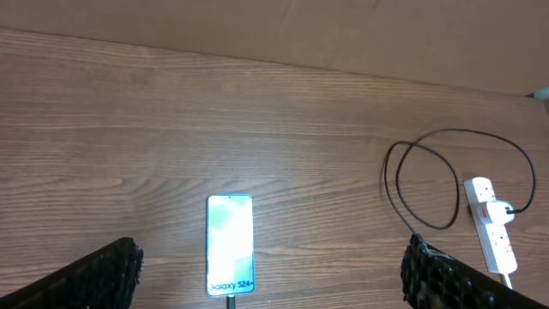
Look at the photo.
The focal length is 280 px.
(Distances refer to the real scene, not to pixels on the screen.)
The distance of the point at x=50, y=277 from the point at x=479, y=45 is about 0.773 m.
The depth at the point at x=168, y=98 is 0.508 m.
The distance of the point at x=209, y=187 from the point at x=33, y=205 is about 0.253 m.
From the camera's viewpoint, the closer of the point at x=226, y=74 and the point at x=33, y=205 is the point at x=33, y=205.
